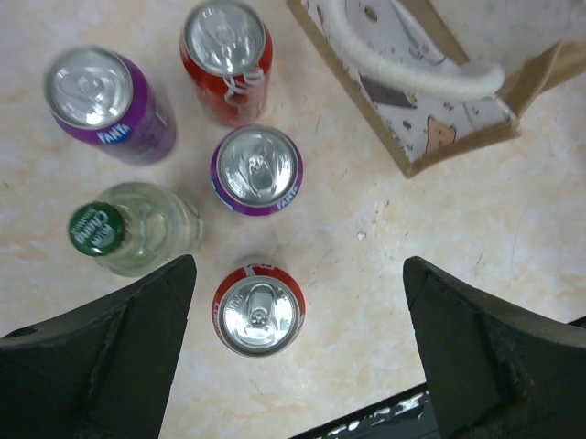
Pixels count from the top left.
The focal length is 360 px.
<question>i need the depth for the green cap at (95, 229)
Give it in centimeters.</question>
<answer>17.2 centimeters</answer>
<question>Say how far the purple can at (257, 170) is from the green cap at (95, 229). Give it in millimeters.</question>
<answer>104 millimeters</answer>
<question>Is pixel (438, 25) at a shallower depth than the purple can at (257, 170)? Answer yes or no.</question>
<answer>no</answer>
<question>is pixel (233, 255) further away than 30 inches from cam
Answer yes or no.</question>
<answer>no</answer>
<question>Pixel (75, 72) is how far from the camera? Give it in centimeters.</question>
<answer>22.4 centimeters</answer>
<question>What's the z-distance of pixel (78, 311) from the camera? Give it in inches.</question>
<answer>3.5 inches</answer>
